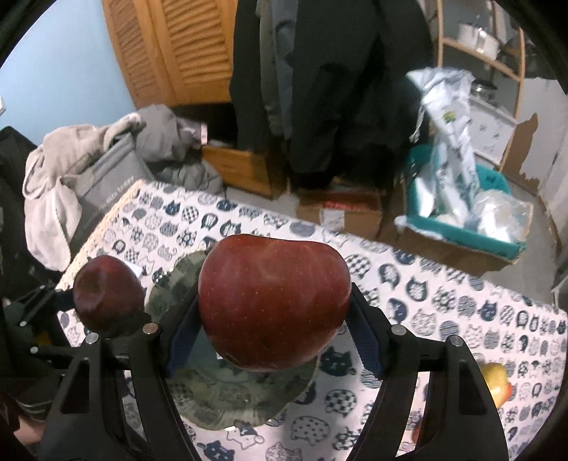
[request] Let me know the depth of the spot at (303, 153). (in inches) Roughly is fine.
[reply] 19 in
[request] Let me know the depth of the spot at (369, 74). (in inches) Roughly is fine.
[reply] 14 in
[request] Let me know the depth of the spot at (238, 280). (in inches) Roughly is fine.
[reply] 3 in
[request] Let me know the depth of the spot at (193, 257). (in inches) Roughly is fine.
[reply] 12 in
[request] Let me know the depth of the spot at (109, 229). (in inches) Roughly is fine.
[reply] 16 in
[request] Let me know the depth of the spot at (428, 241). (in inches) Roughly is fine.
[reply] 15 in
